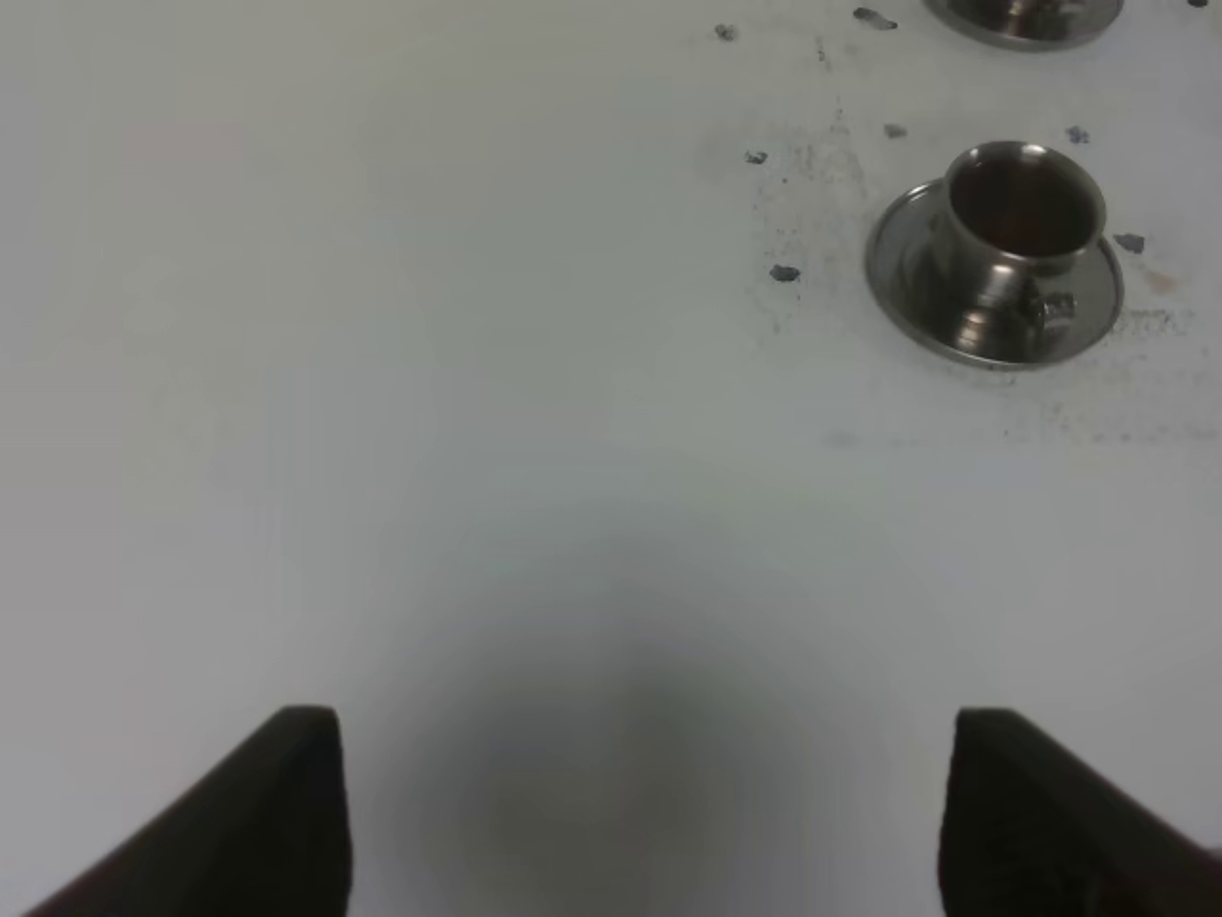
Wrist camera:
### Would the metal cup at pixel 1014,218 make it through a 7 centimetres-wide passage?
Yep.

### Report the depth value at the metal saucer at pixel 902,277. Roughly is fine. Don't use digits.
Forty-three centimetres.

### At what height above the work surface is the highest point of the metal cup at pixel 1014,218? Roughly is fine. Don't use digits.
Four centimetres.

